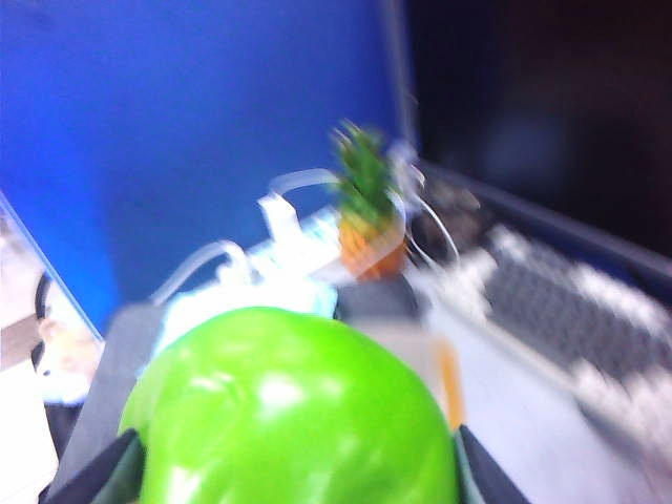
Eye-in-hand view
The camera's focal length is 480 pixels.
What's the distance from my viewpoint to pixel x=334, y=287, in inches? Tell me briefly.

26.1 inches, roughly.

Estimate the distance that separates pixel x=279, y=236 and pixel x=334, y=287. I need it in inches. Answer in a sentence.

It comes to 5.4 inches.

Pixel x=636, y=217 is how far from the camera, in inches? Tell me briefly.

Looks like 14.9 inches.

